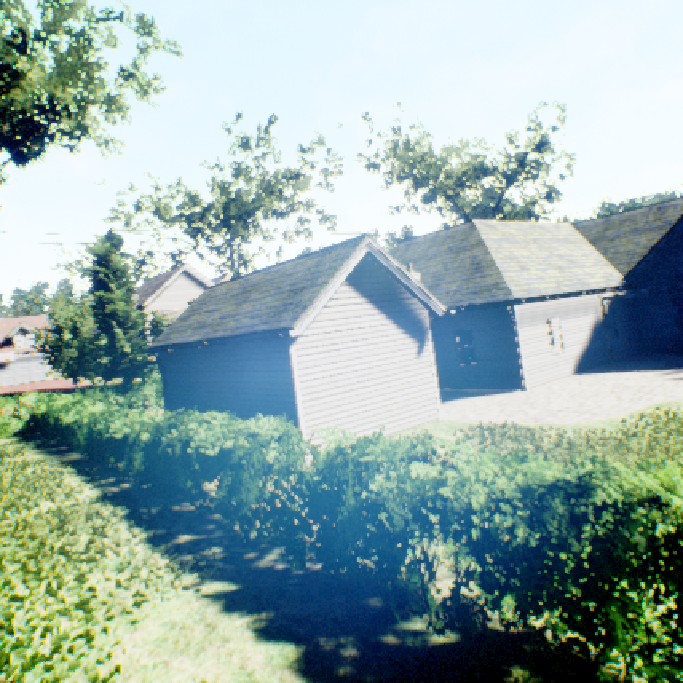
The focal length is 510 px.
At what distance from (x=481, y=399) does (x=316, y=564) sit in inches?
498

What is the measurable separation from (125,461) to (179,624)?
837 cm

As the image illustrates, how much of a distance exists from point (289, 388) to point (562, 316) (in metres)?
13.4

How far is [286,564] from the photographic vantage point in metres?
7.58

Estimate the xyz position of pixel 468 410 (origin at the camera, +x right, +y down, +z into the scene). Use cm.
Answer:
(419, 223, 1695)

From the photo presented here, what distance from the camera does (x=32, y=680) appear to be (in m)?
5.21

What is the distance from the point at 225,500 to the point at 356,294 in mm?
7358

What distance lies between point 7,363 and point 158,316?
2584 centimetres

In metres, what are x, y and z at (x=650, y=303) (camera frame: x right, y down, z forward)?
(15.09, -1.89, 24.53)

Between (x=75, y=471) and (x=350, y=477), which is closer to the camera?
(x=350, y=477)

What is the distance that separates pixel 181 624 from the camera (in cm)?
616

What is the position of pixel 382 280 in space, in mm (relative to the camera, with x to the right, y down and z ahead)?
(1229, -1883, 15188)

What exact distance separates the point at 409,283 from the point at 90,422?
36.8ft

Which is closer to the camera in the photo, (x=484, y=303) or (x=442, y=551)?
(x=442, y=551)

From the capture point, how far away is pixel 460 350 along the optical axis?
21997mm

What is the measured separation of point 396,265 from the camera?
1474cm

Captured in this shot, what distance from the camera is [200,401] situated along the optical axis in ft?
60.1

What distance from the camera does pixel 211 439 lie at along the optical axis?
956 centimetres

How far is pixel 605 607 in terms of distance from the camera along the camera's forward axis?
381 centimetres

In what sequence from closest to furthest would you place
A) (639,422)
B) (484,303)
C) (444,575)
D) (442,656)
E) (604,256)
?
1. (442,656)
2. (444,575)
3. (639,422)
4. (484,303)
5. (604,256)

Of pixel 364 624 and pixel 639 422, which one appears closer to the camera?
pixel 364 624

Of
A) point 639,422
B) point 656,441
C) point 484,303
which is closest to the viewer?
point 656,441

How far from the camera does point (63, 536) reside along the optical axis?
928 cm
